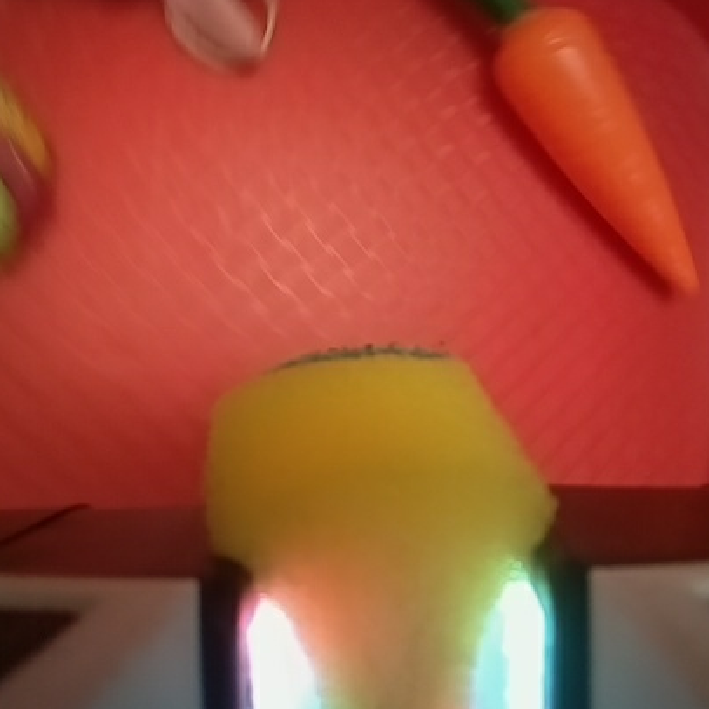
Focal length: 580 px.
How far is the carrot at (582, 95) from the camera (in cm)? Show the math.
Actual size: about 3.5 cm
Opposite edges: (528, 130), (618, 73)
Size in pixels = sqrt((618 - 528)^2 + (130 - 73)^2) = 107 px
Depth = focal length * actual size / size in pixels = 580 * 3.5 / 107 = 19.0 cm
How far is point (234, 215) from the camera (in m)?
0.181
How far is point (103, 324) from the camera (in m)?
0.171
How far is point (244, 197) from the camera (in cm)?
18.2
